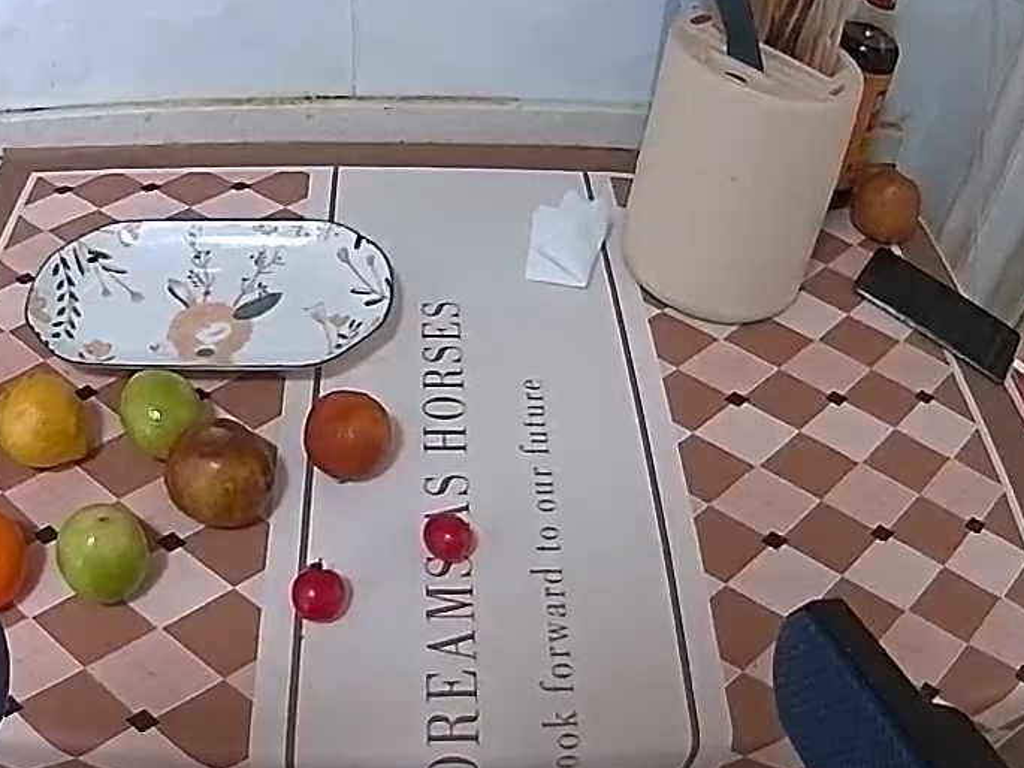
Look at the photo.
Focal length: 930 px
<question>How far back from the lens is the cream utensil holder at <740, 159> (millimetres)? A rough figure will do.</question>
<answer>~593 mm</answer>
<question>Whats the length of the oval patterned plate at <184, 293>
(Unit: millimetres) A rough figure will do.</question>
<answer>~280 mm</answer>
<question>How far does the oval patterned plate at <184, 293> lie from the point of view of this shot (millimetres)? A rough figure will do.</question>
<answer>~699 mm</answer>
